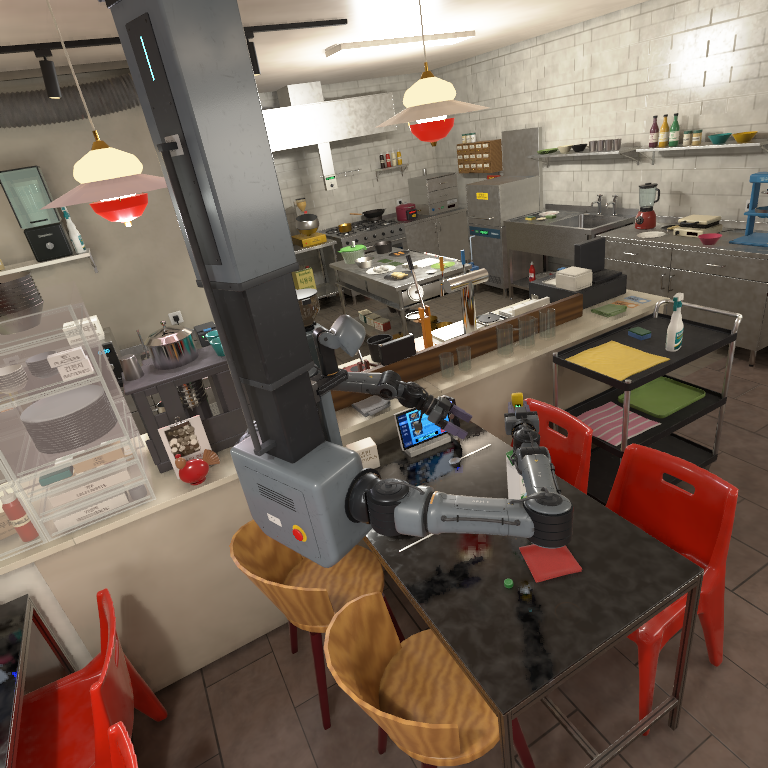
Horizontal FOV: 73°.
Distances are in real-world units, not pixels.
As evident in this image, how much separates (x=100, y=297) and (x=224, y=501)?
2.11 m

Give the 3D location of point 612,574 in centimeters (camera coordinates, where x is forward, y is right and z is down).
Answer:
(147.9, 65.7, 54.8)

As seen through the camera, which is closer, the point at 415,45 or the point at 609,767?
the point at 609,767

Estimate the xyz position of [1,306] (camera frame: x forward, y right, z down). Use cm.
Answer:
(162.4, -120.8, -24.5)

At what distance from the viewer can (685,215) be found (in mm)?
4455

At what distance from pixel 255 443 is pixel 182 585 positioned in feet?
4.18

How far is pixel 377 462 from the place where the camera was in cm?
211.2

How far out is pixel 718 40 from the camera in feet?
12.48

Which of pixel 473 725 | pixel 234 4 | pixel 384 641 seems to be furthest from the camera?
pixel 384 641

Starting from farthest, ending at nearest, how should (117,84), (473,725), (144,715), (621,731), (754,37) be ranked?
(754,37)
(117,84)
(144,715)
(621,731)
(473,725)

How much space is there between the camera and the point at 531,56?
5311mm

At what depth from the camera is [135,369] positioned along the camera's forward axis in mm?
2001

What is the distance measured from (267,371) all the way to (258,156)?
1.342ft

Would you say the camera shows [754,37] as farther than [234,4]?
Yes

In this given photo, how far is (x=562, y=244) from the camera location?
16.335 ft

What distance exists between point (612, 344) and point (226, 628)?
2256mm

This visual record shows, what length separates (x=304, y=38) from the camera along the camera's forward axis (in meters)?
3.30

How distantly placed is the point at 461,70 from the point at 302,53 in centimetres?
320.2

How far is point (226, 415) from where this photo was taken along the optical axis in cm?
213.2

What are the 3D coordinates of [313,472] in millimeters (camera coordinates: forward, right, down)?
(1134, -156, 195)

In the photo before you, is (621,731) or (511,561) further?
(621,731)

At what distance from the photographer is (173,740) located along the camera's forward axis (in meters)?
2.00

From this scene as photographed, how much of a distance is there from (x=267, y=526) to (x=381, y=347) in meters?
1.17
